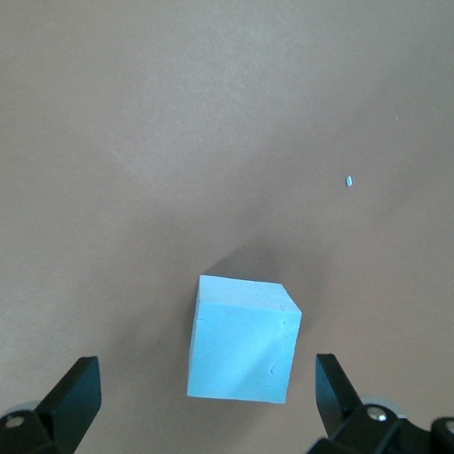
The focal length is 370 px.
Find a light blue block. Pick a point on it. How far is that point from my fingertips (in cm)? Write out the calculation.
Where the fingertips would meet: at (208, 361), depth ≈ 16.4 cm
Light blue block: at (245, 328), depth ≈ 21.2 cm
Ahead = object depth - fingertip depth = 21.2 - 16.4 = 4.8 cm
Right of the fingertips ≈ 1.9 cm
Down from the fingertips ≈ -0.2 cm
Distance = sqrt(ahead^2 + right^2 + down^2) = sqrt(4.8^2 + 1.9^2 + (-0.2)^2) = 5.2 cm
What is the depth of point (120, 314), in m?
0.267
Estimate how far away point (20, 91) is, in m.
0.240
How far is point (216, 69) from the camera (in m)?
0.247
